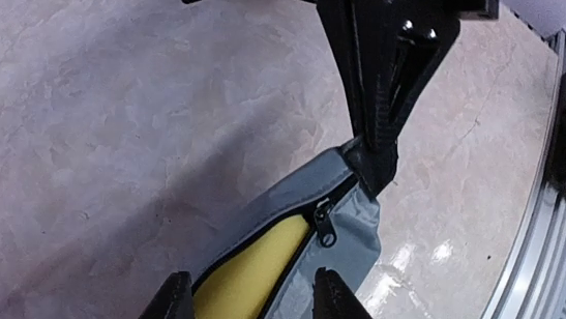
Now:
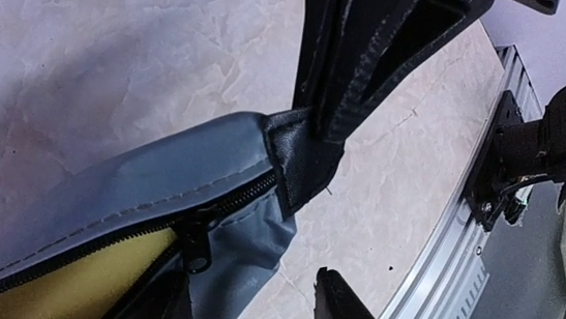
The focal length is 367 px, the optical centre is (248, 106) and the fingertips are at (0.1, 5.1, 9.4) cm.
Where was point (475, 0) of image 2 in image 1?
[440, 35]
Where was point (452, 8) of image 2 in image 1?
[430, 45]
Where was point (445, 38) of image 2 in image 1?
[432, 65]
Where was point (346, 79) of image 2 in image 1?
[373, 112]
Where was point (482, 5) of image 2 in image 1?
[450, 35]
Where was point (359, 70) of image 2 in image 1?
[378, 105]
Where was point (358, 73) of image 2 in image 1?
[378, 107]
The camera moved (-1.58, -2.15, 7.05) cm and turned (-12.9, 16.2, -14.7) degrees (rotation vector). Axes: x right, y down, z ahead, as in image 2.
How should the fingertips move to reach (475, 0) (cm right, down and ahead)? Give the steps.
Match in image 1: (440, 35)
Lens distortion: significant, but it mostly cancels in the depth
Corrected for the turn = (440, 35) rotated by (12.9, -16.2, 14.7) degrees = (350, -6)
Shift in x = 350 − 475 = -125 px
Pixels from centre = 350 − 248 = 102 px
Depth = (focal length × move right − pixels from centre × move ahead) ÷ shift = (367 × (-1.58) − 102 × 7.05) ÷ (-125) = (-579.86 − 719.1) ÷ (-125) = -1298.96 ÷ (-125) = 10.4 cm
Right of the camera ≈ 7.7 cm
Down from the camera ≈ -3.6 cm
From the fingertips = (right, down, depth) − fingertips = (7.7, -3.6, 10.4) − (0.1, 5.1, 9.4) = (7.6, -8.7, 1.0) cm
Would the fingertips close on that exact spot? no
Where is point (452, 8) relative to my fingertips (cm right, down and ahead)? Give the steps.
Match in image 1: (430, 45)
Lens distortion: significant, but it mostly cancels in the depth
Corrected for the turn = (430, 45) rotated by (12.9, -16.2, 14.7) degrees = (339, 1)
Shift in x = 339 − 452 = -113 px
Pixels from centre = 339 − 248 = 91 px
Depth = (focal length × move right − pixels from centre × move ahead) ÷ shift = (367 × (-1.58) − 91 × 7.05) ÷ (-113) = (-579.86 − 641.55) ÷ (-113) = -1221.41 ÷ (-113) = 10.8 cm
Right of the camera ≈ 6.9 cm
Down from the camera ≈ -3.3 cm
From the fingertips = (right, down, depth) − fingertips = (6.9, -3.3, 10.8) − (0.1, 5.1, 9.4) = (6.8, -8.4, 1.4) cm
Would the fingertips close on that exact spot? no
